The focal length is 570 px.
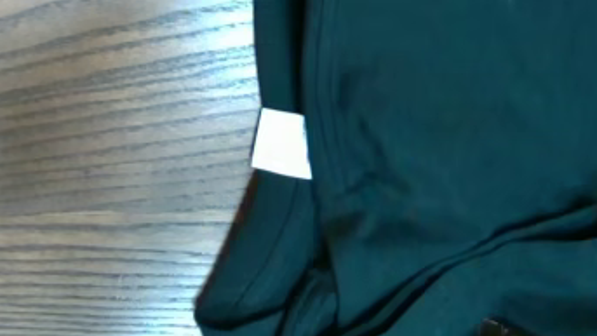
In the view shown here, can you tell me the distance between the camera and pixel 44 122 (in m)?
0.222

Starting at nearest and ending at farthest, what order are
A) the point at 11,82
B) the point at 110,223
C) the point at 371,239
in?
the point at 11,82 → the point at 110,223 → the point at 371,239

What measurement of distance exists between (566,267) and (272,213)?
13.9 centimetres

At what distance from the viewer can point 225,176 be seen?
24.6 cm

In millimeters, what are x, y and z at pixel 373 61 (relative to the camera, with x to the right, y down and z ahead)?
(30, -45, 243)

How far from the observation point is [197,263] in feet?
0.828

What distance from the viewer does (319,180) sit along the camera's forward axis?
250 millimetres

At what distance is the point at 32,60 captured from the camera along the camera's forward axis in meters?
0.215

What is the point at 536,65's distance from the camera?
0.853ft

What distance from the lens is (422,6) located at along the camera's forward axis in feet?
0.787

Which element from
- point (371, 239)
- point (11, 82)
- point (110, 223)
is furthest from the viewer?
point (371, 239)

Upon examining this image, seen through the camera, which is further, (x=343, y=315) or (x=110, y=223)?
(x=343, y=315)

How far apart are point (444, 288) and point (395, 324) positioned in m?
0.028

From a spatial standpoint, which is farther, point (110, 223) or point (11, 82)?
point (110, 223)

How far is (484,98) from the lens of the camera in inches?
10.21

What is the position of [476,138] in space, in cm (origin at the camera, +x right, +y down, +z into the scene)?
(7.6, -1.3, 26.3)

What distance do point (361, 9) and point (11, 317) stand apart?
202mm

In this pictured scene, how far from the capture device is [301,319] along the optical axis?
0.261 meters

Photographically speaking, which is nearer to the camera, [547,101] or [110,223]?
[110,223]

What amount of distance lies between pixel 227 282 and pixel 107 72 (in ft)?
0.351

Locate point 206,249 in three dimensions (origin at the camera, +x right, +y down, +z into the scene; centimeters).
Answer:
(-4.2, 3.6, 25.2)

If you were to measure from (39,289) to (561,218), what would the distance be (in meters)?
0.238

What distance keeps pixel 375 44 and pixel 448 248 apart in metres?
0.099
